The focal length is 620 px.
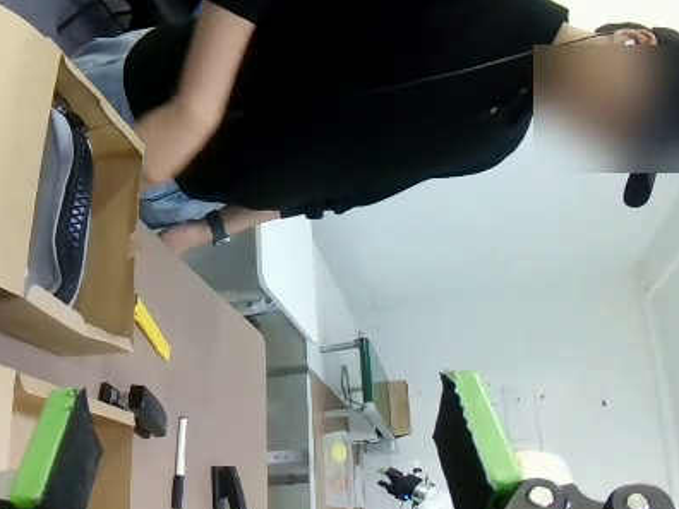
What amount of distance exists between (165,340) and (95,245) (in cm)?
24.0

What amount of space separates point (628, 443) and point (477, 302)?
138.1 centimetres

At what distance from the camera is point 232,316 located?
114.0cm

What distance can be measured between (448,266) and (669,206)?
1.517 metres

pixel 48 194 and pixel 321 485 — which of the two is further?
pixel 321 485

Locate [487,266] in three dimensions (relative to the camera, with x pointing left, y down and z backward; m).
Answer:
(-0.987, 0.083, -4.051)

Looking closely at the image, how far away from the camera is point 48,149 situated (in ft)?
1.674

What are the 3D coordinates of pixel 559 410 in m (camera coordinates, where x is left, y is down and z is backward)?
(-1.348, 0.939, -3.539)

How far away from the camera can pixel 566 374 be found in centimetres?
367.0

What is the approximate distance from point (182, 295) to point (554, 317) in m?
3.448

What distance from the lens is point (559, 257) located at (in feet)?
13.028

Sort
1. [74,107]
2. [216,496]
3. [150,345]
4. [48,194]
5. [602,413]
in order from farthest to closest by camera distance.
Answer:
1. [602,413]
2. [216,496]
3. [150,345]
4. [74,107]
5. [48,194]

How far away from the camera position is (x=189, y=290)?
0.960 meters

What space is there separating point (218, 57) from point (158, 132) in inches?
5.04

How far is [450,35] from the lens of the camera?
0.743 meters

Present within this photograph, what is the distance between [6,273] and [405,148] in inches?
22.43

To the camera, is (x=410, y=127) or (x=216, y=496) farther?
(x=216, y=496)

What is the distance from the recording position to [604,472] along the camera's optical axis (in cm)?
325.4

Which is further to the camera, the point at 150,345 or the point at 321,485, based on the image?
the point at 321,485

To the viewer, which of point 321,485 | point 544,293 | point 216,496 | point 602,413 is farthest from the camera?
point 544,293

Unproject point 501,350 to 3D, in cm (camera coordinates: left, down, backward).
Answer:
(-104.3, 61.2, -386.7)

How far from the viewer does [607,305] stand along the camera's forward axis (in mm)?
3880

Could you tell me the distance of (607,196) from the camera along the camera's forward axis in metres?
3.544
